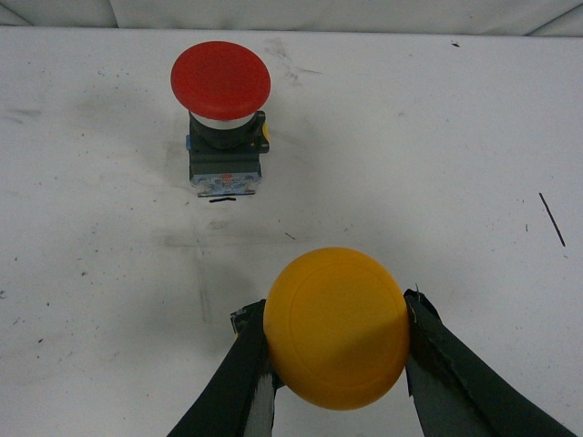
The distance between the lens and the red button at <222, 80> is 14.3 cm.
Measured point to point, the yellow button at <337, 332> and the red button at <222, 80> are 10.8 cm apart.
The z-distance from the camera to the yellow button at <337, 332> is 8.4 cm.
The point at <404, 307> is at a depth of 8.9 cm.
The photo places the point at <346, 365> at a depth of 8.3 cm.
In the depth comparison of the point at <366, 248> and the point at <377, 313>, the closer one is the point at <377, 313>.
The point at <99, 362> has a depth from the camera of 16.2 cm.
